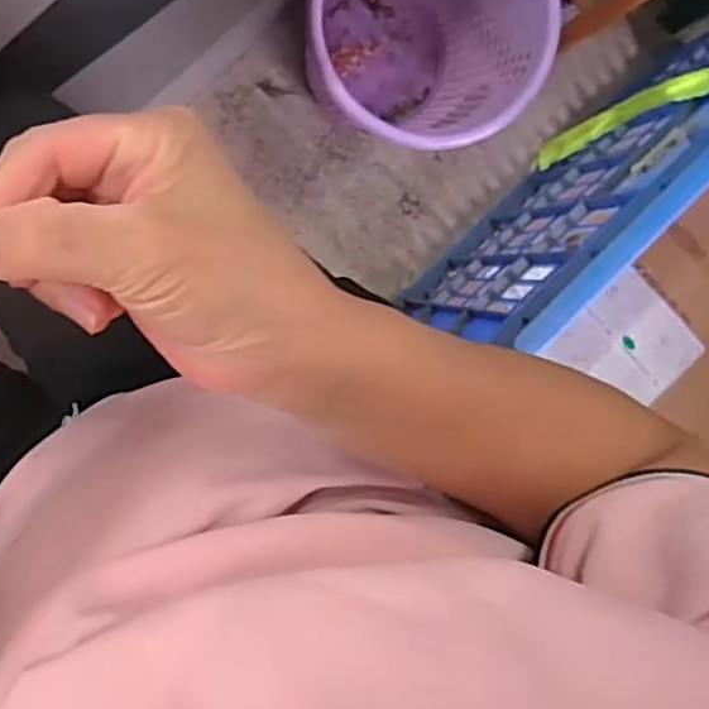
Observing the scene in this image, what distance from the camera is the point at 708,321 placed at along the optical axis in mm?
1163

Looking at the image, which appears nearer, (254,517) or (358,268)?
(254,517)

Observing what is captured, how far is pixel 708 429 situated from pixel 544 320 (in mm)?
669

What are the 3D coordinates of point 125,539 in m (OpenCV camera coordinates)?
(-0.094, 0.074, 0.311)

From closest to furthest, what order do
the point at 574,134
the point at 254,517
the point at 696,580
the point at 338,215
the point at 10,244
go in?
the point at 10,244
the point at 696,580
the point at 254,517
the point at 574,134
the point at 338,215

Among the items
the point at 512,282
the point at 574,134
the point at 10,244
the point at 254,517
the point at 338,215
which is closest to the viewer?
the point at 10,244

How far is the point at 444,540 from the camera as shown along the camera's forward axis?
324 millimetres

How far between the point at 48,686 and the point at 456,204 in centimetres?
94.6

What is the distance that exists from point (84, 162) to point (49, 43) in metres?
0.757

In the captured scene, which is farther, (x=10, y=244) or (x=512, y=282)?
(x=512, y=282)

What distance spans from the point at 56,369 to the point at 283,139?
26.44 inches

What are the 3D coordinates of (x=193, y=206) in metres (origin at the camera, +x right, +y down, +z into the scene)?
(-0.048, -0.044, 0.217)

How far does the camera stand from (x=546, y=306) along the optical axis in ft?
2.149

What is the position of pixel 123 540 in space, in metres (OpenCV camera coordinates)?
(-0.095, 0.075, 0.311)

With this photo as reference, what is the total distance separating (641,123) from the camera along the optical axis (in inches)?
37.09

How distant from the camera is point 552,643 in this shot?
206 millimetres

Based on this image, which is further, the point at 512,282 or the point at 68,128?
the point at 512,282

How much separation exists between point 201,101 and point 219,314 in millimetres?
901

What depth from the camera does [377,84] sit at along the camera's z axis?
105.6cm

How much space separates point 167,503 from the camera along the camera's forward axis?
319 millimetres

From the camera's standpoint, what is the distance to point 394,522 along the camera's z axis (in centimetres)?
33.3

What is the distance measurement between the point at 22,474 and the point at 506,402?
23.4cm

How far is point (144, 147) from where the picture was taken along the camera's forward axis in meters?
0.221
